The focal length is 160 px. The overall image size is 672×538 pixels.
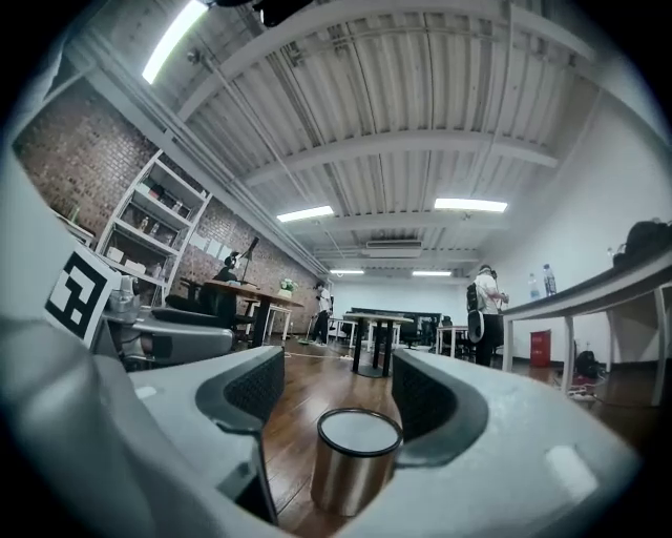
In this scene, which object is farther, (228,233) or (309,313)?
(309,313)

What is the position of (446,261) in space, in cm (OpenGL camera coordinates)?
(320.8, 23.6, -416.1)

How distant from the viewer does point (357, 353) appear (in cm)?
196.4

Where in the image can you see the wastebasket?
[355, 469]

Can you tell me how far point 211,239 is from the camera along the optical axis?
2.43 m

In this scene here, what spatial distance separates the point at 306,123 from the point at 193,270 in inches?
114.06

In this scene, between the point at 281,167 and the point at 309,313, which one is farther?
the point at 309,313

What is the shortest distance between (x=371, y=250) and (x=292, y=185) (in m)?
2.56

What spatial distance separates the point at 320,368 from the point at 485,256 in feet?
16.16

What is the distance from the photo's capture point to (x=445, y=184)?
7.423 ft

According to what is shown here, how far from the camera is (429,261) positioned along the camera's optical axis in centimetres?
434.9

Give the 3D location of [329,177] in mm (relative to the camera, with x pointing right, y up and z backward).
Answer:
(-172, 1656, -2603)

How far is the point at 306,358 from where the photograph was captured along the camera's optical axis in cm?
218.7

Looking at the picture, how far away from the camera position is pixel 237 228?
2.94m

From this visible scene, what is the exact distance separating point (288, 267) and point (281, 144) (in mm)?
3168

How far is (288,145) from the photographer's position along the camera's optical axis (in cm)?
208.0

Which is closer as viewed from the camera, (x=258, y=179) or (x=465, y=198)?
(x=465, y=198)

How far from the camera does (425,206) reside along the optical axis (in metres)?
2.88
